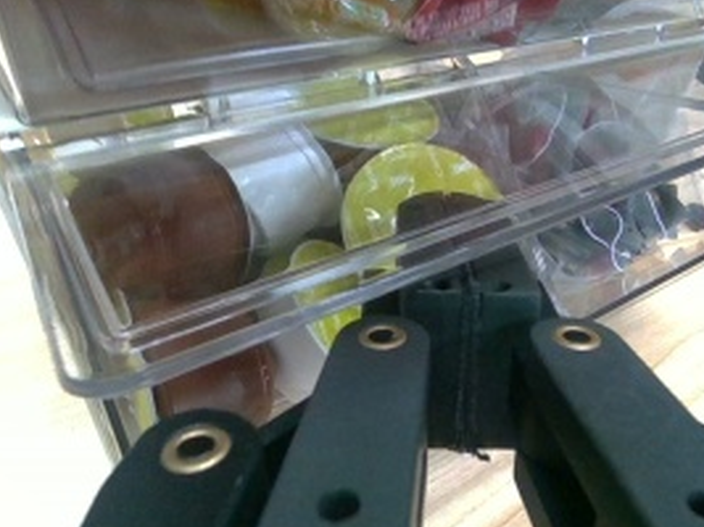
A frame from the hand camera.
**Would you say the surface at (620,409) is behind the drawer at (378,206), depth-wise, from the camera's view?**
no

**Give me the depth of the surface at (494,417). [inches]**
about 3.4 in

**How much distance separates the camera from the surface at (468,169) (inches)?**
about 7.0 in

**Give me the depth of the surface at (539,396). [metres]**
about 0.072 m

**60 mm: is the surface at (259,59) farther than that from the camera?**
yes

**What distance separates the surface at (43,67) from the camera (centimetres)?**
about 12.2 cm

